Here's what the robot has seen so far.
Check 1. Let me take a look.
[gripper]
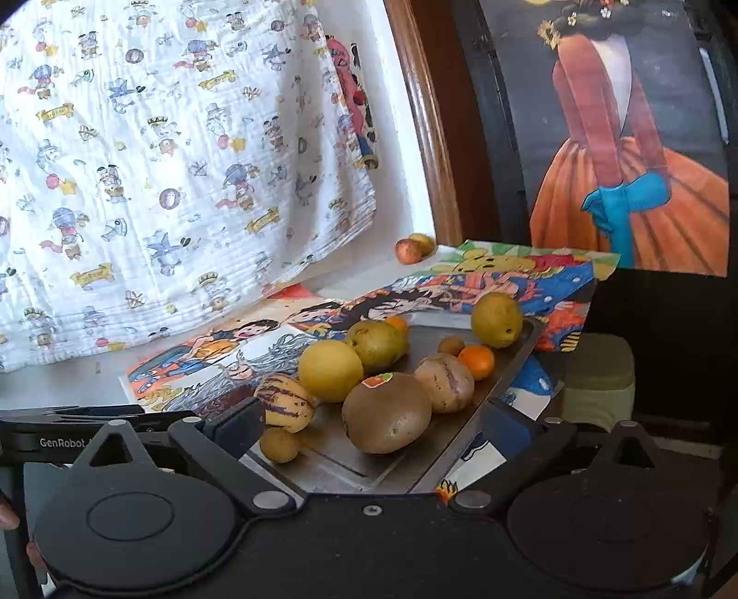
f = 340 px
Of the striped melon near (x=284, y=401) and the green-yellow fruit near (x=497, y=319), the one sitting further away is the green-yellow fruit.
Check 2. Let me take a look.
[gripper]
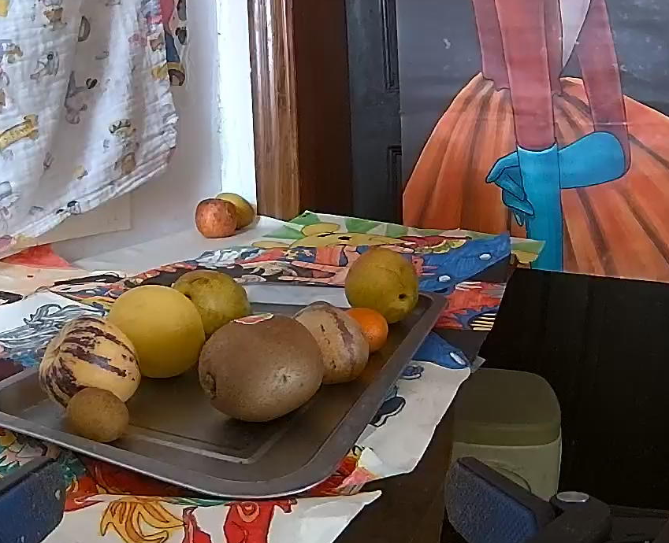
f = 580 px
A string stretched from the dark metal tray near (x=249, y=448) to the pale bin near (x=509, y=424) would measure 25.9 inches.
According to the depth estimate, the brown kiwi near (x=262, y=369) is 10.5 inches from the camera.
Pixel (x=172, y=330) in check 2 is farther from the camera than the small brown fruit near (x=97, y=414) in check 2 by 2.9 inches.
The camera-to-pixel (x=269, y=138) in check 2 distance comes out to 36.1 inches.
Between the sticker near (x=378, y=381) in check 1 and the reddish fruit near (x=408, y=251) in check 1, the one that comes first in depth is the sticker.
